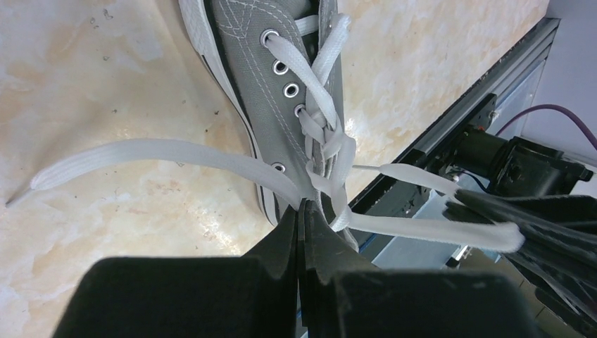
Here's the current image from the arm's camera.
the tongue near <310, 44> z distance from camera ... 6.3 in
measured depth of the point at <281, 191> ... 5.1 in
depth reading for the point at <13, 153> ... 5.4 in
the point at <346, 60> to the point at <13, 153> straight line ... 8.5 in
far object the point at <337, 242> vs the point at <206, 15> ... The point at <206, 15>
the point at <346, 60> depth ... 9.7 in
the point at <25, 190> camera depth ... 5.7 in
